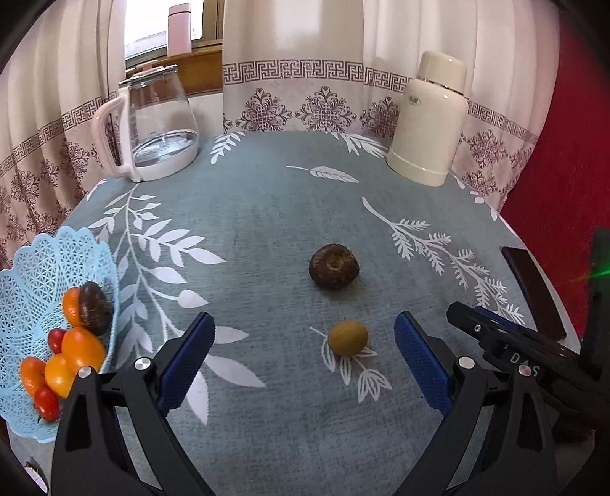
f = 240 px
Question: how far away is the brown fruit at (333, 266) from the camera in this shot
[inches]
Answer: The distance from the camera to the brown fruit at (333, 266) is 7.8 in.

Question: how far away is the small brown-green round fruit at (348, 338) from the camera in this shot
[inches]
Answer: The distance from the camera to the small brown-green round fruit at (348, 338) is 6.0 in.

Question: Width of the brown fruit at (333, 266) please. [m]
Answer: The brown fruit at (333, 266) has a width of 0.042 m.

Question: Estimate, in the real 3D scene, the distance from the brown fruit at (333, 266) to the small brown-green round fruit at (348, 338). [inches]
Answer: The 3D distance between the brown fruit at (333, 266) and the small brown-green round fruit at (348, 338) comes to 2.6 in.

